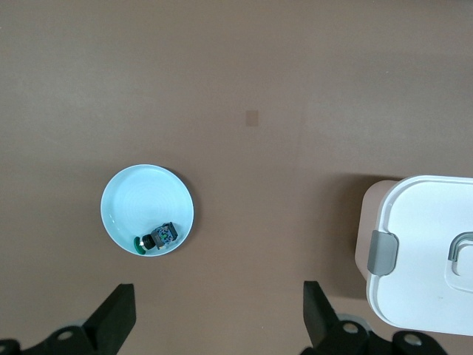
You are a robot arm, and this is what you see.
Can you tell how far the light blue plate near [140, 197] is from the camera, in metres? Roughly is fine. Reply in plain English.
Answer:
The range from the camera to the light blue plate near [140, 197] is 0.57 metres.
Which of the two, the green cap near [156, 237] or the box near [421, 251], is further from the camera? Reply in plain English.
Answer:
Ranking the green cap near [156, 237] and the box near [421, 251] by depth, the farther comes out as the green cap.
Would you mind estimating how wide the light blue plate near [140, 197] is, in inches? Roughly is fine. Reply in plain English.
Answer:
The true width of the light blue plate near [140, 197] is 7 inches.
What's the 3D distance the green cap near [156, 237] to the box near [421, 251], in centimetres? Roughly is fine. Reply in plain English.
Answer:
The box near [421, 251] lies at a distance from the green cap near [156, 237] of about 45 centimetres.
